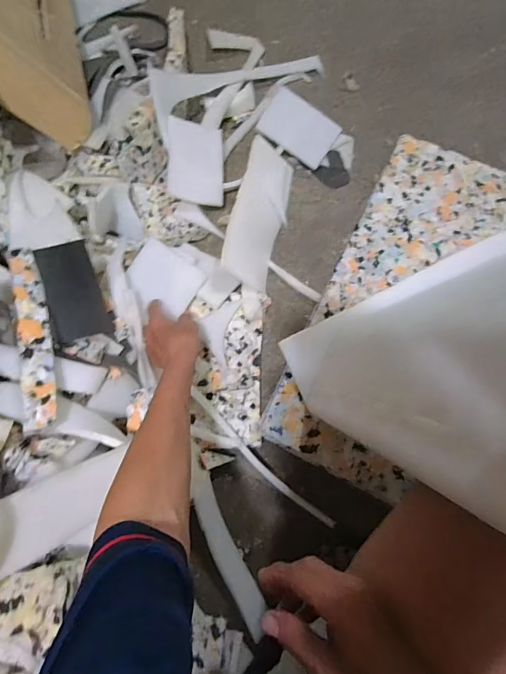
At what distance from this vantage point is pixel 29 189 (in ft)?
2.10

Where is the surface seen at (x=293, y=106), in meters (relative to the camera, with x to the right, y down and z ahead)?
(0.082, -0.469, 0.786)

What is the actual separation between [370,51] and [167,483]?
1036mm

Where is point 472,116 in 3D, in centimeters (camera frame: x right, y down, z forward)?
(49.2, -49.5, 87.2)

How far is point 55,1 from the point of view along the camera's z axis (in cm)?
79.3

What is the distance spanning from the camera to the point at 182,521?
0.34m

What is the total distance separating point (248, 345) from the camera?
67.6 centimetres

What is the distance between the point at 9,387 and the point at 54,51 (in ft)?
2.06

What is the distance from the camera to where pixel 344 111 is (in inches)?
34.56

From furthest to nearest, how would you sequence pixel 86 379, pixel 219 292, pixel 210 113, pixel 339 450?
pixel 210 113, pixel 219 292, pixel 339 450, pixel 86 379

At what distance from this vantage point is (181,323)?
1.750 feet

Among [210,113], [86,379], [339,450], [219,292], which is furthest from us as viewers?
[210,113]

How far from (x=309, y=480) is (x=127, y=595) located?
43.0cm

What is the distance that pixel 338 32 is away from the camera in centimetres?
93.3

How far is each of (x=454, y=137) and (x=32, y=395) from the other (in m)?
0.94

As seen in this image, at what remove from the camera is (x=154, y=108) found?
0.67m

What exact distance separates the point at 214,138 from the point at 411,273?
1.454 feet

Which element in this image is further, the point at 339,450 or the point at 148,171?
the point at 148,171

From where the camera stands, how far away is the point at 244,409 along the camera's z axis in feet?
2.13

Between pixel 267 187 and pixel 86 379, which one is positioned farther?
pixel 267 187

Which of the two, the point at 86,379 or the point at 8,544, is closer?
the point at 8,544

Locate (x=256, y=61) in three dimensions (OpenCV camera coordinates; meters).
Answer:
(0.008, -0.624, 0.871)

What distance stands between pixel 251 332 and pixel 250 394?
0.355 ft
